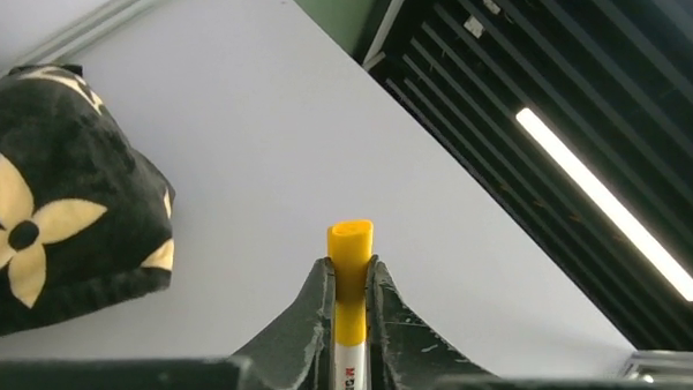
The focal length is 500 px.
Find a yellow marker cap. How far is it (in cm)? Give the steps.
Location: (352, 233)
Edges: (350, 222), (350, 345)
Size in the image = 345 - 222 = 123 px
True size ≈ 3.4 cm
Depth = focal length · true size / size in the image = 500 · 3.4 / 123 = 13.8 cm
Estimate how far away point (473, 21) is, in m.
2.19
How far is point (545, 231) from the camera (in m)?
2.79
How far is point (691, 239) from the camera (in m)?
2.16
